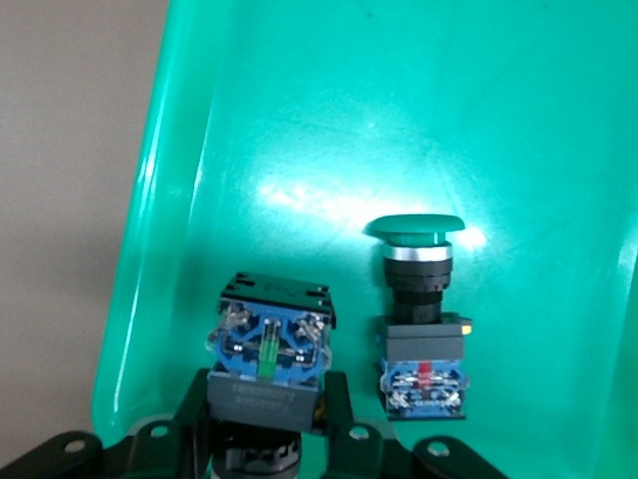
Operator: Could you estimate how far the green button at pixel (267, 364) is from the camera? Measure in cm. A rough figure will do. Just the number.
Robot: 14
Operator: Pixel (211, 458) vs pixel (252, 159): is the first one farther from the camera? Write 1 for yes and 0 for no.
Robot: 0
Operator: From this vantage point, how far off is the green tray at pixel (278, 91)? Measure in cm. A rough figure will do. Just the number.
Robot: 22
